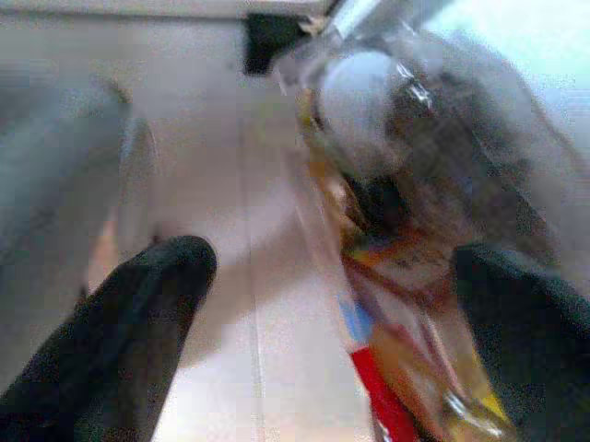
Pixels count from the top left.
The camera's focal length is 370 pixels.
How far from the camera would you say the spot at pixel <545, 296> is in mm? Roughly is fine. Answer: about 69 millimetres
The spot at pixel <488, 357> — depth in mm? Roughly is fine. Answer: about 85 millimetres
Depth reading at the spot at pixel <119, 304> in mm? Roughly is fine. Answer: about 64 millimetres
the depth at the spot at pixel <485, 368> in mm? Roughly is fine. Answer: about 87 millimetres
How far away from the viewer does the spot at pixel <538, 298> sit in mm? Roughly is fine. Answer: about 69 millimetres
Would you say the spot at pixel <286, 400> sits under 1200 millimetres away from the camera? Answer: yes
